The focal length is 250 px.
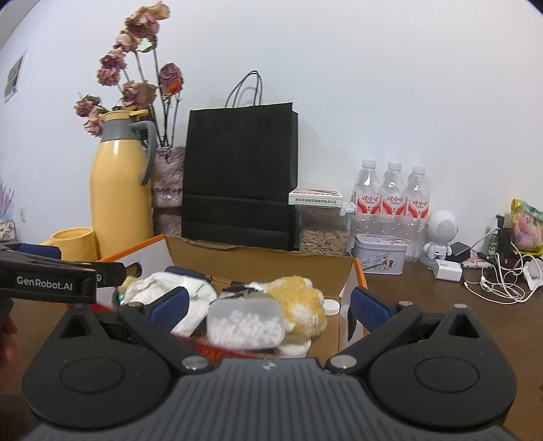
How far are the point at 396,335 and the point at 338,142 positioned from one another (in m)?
0.567

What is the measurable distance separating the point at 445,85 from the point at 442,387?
2.346ft

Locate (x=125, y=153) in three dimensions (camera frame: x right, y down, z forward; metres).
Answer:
(-0.286, -0.144, 0.426)

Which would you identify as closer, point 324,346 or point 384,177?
point 324,346

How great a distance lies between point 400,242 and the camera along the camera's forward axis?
0.469 metres

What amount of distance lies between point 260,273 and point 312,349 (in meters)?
0.162

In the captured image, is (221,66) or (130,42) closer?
(130,42)

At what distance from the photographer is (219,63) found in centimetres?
58.4

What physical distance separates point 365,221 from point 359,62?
400 millimetres

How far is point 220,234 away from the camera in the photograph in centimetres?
55.8

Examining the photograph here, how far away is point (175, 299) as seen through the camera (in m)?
0.114

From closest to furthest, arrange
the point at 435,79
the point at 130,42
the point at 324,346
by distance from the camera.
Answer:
the point at 324,346 < the point at 130,42 < the point at 435,79

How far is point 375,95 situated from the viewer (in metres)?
0.519

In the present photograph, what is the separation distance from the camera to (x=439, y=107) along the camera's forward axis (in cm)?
48.3

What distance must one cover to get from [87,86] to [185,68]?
505mm

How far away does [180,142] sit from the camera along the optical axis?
25.78 inches

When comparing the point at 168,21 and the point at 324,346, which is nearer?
the point at 324,346

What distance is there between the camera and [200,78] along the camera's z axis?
60.4cm

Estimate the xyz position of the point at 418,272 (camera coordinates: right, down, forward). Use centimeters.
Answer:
(32.0, 10.0, 47.4)

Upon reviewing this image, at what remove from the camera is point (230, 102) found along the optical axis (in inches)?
23.77

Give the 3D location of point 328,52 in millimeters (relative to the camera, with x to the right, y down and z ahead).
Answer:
(144, -439, 518)

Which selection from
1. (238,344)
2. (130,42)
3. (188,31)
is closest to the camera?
(238,344)

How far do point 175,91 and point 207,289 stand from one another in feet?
1.206
